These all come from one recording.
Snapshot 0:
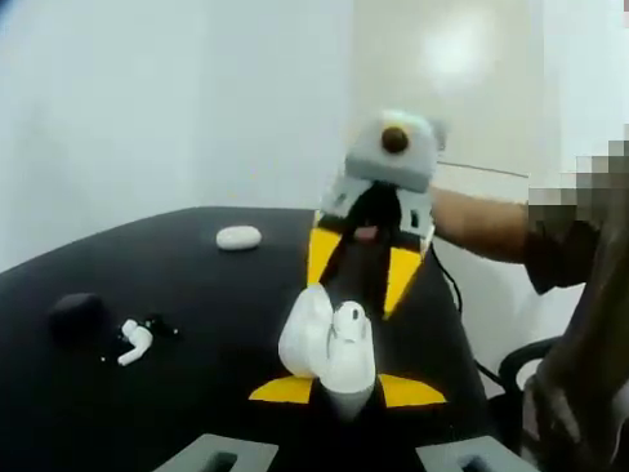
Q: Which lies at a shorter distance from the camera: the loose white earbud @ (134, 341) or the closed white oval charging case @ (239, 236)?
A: the loose white earbud
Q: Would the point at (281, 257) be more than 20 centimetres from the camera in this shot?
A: yes
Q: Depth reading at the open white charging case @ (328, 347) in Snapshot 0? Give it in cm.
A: 10.2 centimetres
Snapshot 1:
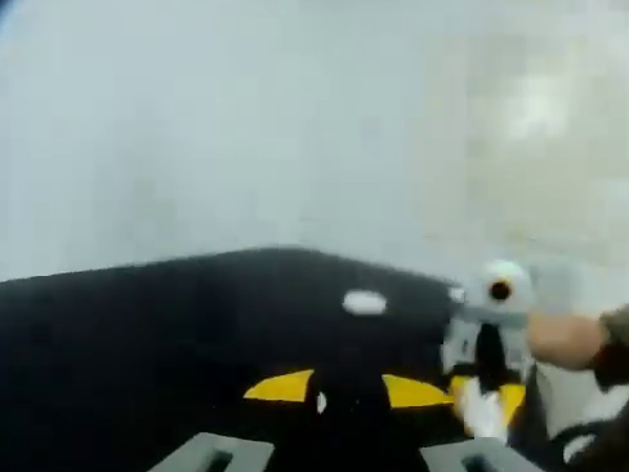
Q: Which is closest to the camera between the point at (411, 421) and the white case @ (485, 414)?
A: the point at (411, 421)
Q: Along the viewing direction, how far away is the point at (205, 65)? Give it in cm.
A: 50.1 centimetres
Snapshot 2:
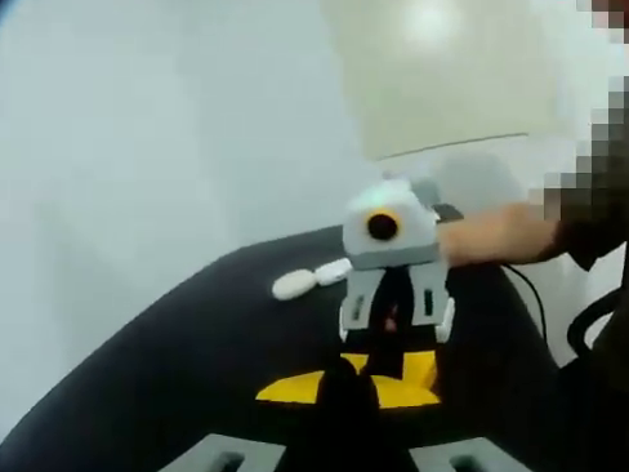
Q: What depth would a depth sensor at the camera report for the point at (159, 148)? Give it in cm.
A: 66.0 centimetres
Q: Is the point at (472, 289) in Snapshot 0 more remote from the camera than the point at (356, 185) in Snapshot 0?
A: yes
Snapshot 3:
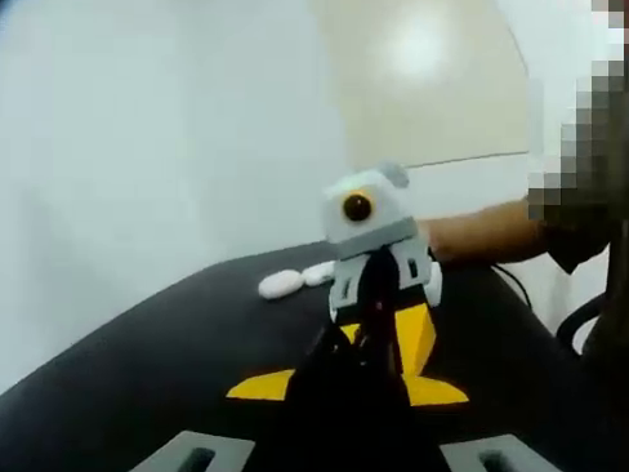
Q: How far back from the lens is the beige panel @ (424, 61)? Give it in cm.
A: 59.4 centimetres
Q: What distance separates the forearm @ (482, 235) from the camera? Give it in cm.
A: 28.3 centimetres
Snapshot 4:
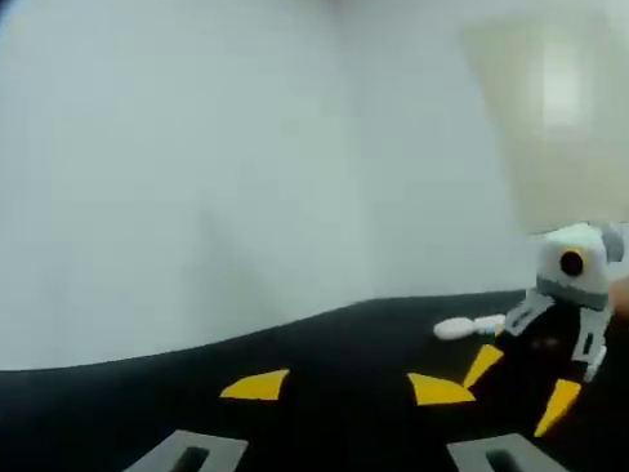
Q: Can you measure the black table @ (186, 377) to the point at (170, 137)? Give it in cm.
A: 47.4 centimetres
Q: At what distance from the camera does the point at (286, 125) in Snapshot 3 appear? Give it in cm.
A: 74.2 centimetres
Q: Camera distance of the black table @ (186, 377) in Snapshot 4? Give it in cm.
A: 31.5 centimetres
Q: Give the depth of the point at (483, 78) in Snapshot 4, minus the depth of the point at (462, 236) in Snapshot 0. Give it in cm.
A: 31.0 centimetres
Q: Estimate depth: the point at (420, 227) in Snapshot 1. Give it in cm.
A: 74.7 centimetres
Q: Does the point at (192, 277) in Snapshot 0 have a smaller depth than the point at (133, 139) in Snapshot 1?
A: yes
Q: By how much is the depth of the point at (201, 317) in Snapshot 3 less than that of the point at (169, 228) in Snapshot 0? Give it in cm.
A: 16.7 centimetres
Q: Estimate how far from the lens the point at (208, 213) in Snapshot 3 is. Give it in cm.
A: 86.6 centimetres
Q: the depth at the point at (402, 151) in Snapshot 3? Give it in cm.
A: 67.2 centimetres
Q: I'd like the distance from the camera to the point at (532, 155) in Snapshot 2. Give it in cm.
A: 52.6 centimetres
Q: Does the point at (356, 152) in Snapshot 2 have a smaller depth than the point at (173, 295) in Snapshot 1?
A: no
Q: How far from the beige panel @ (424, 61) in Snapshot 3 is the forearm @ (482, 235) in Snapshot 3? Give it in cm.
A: 58.1 centimetres
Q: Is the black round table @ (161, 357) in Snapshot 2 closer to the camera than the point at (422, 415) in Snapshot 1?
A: no
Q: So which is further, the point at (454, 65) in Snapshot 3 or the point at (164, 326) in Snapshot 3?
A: the point at (454, 65) in Snapshot 3
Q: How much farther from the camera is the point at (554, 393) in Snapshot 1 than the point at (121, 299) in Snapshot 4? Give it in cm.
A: 7.7 centimetres
